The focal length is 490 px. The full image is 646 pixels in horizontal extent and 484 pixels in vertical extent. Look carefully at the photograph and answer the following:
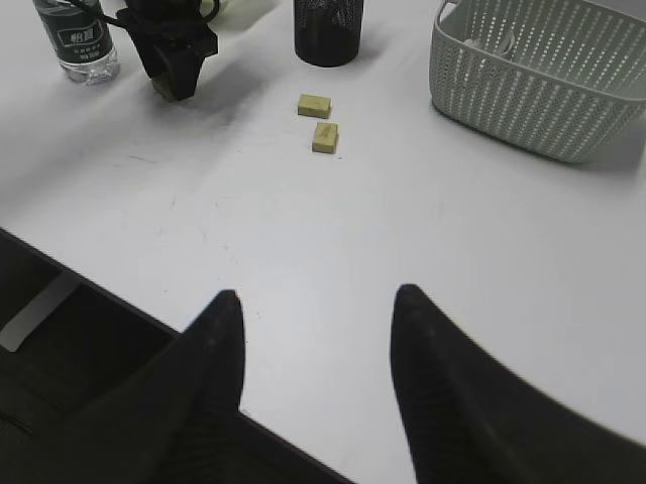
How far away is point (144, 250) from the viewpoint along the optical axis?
405mm

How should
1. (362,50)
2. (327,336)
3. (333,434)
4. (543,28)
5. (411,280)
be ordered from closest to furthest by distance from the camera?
(333,434) < (327,336) < (411,280) < (543,28) < (362,50)

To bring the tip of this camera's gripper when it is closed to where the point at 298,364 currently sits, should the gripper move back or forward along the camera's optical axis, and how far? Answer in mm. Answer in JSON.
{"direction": "forward", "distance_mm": 227}

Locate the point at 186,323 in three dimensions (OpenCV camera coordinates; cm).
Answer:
(-10.2, 7.4, 36.6)

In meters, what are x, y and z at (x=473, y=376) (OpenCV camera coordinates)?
(0.024, 0.025, 0.081)

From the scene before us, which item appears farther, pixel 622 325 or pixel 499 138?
pixel 499 138

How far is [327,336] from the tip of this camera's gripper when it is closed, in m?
0.246

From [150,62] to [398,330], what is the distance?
460 mm

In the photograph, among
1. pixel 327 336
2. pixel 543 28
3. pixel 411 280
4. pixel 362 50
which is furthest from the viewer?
pixel 362 50

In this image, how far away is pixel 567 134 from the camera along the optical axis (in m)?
0.446

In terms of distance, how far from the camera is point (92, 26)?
1.612 ft

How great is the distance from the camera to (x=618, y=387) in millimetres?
342

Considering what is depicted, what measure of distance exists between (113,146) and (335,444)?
33.9 cm

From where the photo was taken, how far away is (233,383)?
0.348 feet

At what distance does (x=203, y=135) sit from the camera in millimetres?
490

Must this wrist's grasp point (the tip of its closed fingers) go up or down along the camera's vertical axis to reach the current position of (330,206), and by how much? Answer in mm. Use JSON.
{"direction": "up", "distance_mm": 41}

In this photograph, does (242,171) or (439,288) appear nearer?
(439,288)

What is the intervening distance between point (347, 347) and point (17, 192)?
0.321 m

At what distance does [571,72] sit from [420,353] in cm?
54.3

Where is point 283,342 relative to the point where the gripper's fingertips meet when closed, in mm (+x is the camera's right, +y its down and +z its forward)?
(-29, 60, 236)

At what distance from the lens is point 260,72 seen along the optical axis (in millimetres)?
556

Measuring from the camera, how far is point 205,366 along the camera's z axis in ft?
0.277

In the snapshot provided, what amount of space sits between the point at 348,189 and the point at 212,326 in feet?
1.181

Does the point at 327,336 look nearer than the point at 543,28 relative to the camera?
Yes

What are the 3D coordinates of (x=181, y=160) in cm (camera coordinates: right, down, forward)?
(-13.5, -5.9, 46.8)

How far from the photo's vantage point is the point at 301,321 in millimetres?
368

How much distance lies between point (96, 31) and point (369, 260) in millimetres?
358
